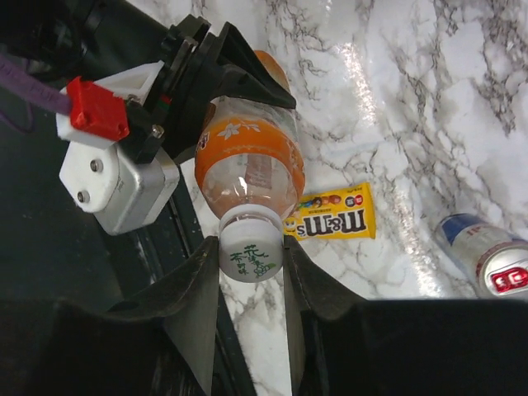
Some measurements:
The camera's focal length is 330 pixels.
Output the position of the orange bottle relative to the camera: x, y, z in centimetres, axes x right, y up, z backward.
(-0.8, 1.7, -16.5)

